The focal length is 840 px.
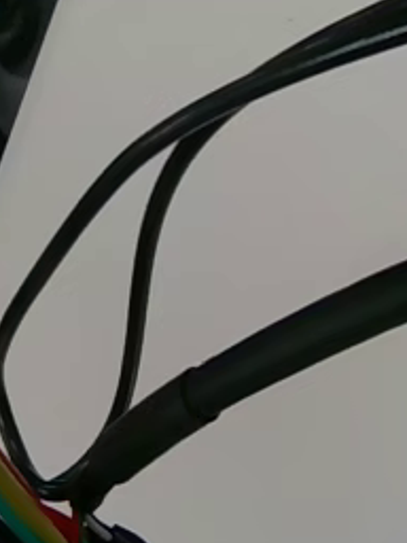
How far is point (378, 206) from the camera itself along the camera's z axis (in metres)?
0.306

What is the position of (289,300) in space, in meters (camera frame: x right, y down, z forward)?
(0.031, 0.010, 0.308)

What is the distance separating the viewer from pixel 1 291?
351 millimetres

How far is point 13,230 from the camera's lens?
35.8cm

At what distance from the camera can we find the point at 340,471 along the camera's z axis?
0.285m

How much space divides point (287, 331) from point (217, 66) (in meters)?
0.281

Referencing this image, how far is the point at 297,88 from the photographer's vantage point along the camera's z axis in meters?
0.331

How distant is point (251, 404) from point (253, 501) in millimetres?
33

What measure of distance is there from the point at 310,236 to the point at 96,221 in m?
0.092

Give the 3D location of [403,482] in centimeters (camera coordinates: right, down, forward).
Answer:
(6.5, 6.8, 27.7)

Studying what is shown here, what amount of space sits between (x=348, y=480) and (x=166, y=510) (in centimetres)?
6.6

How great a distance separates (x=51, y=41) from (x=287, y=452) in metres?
0.217

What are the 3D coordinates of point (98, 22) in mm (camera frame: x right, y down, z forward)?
(-48, -115, 376)

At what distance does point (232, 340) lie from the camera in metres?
0.311

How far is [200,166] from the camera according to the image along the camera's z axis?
337 mm

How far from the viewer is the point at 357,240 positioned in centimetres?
30.5

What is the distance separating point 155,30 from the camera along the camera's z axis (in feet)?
1.191
